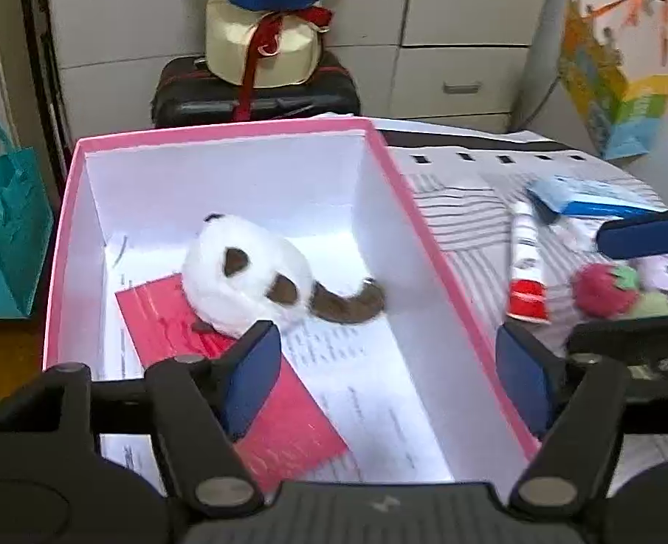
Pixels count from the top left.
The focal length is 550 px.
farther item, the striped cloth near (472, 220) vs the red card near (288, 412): The striped cloth
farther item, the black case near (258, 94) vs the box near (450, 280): The black case
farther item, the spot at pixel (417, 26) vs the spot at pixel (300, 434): The spot at pixel (417, 26)
